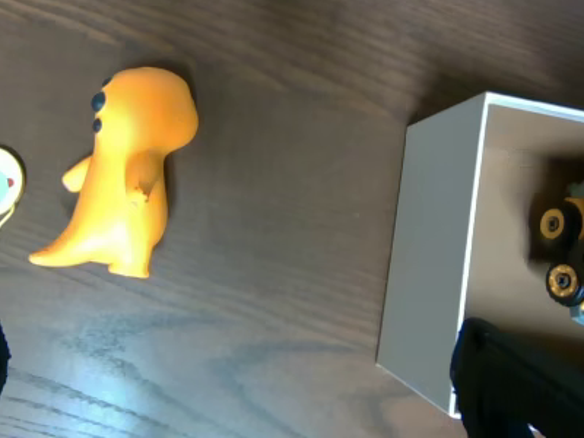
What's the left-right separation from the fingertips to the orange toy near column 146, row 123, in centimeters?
left by 4.8

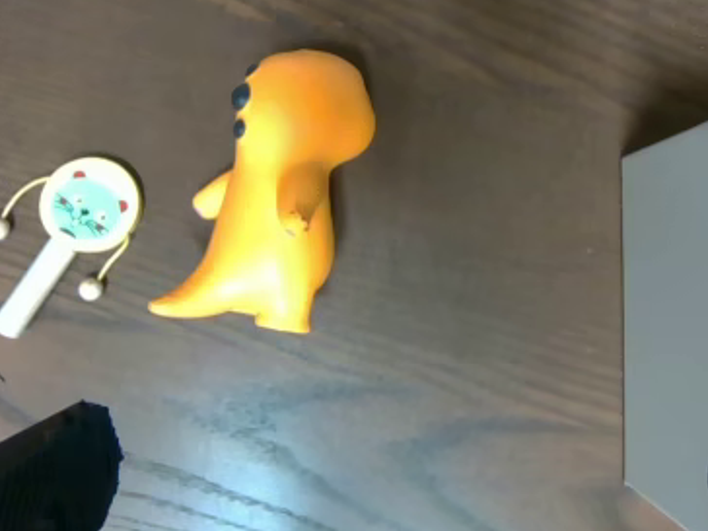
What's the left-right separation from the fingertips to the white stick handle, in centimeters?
left by 18.4

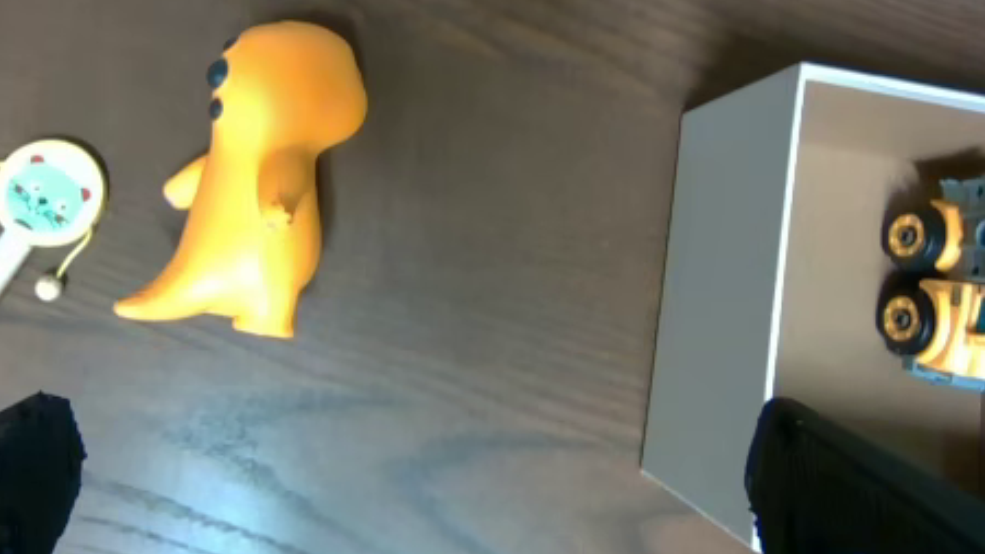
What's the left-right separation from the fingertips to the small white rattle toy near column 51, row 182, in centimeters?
left by 16.7

